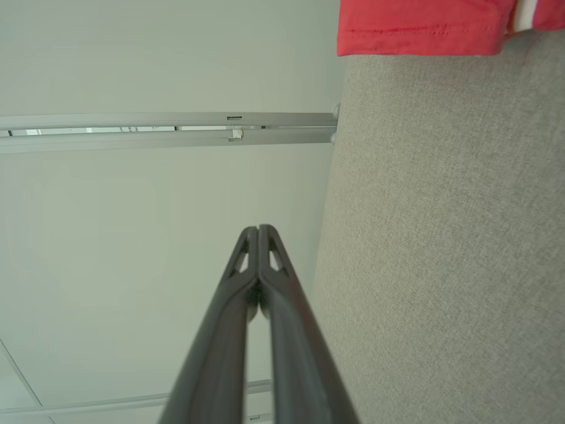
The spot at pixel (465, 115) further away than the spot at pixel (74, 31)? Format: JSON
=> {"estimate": false}
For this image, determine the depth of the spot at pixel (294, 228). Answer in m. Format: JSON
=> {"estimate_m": 0.683}
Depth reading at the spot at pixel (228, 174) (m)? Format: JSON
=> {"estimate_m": 0.592}
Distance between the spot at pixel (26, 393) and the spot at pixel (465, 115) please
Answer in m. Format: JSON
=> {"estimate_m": 1.156}
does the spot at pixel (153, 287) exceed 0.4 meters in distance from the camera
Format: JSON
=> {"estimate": true}
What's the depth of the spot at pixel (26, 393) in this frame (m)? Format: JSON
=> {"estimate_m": 0.721}
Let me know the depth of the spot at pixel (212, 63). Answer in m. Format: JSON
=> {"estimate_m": 0.501}
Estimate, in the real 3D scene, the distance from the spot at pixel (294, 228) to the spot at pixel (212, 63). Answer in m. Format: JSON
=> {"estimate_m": 0.385}
